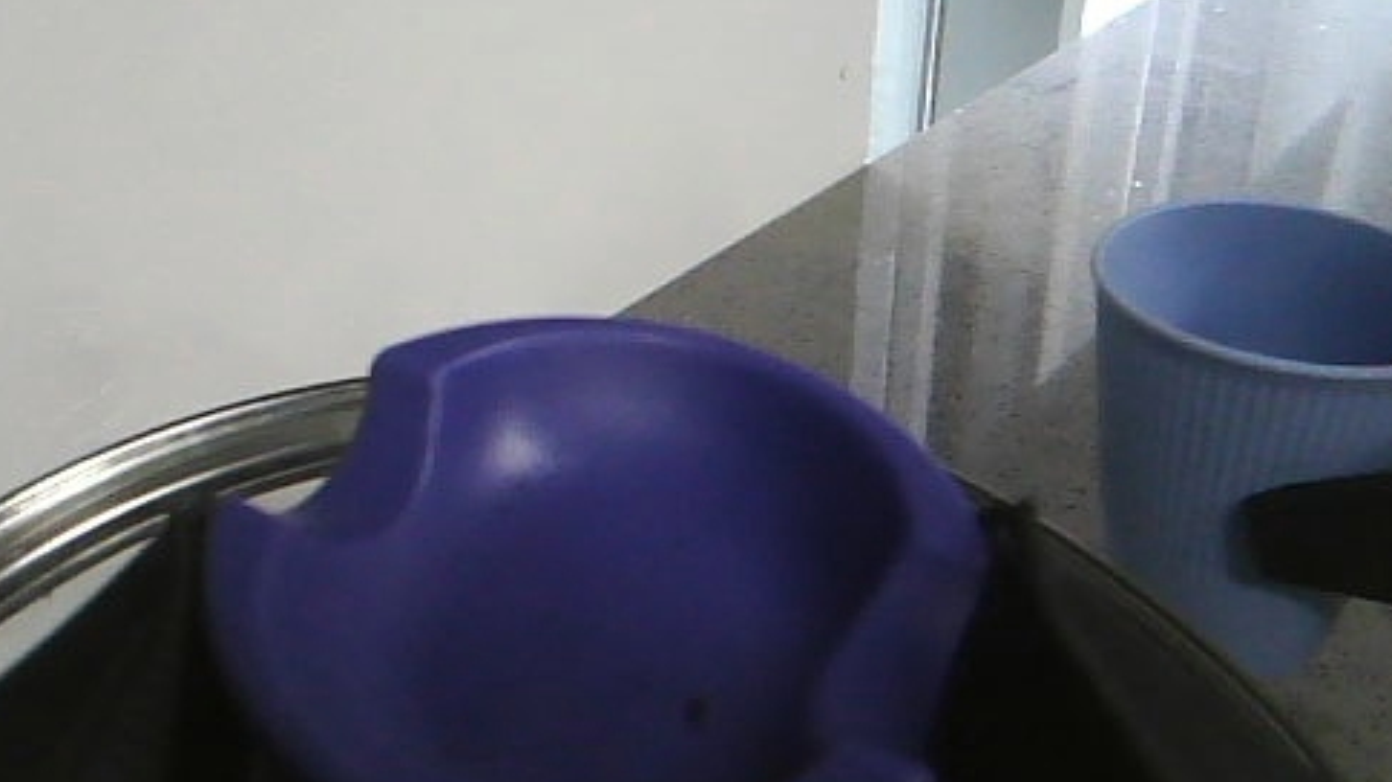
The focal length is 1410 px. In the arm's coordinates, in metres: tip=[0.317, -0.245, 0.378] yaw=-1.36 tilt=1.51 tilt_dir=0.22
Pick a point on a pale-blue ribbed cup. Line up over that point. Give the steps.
Pale-blue ribbed cup: at (1255, 392)
Where the gripper would land: (604, 607)
Offset right in the image ≈ 0.142 m
Offset up in the image ≈ 0.181 m
Image right, in the arm's axes = (cos(yaw), sin(yaw)) = (cos(-1.36), sin(-1.36)) = (0.209, -0.978)
Image up, in the arm's axes = (-sin(yaw), cos(yaw)) = (0.978, 0.209)
Move = offset right × image right + offset up × image up = 0.142 × (0.209, -0.978) + 0.181 × (0.978, 0.209) = (0.207, -0.101) m
New position = tip + move = (0.317, -0.245) + (0.207, -0.101) = (0.524, -0.346) m
Length of the move = √(0.207² + (-0.101)²) = 0.230 m
Lined up before the move (within 0.02 m)? 0.230 ≥ 0.02, so no
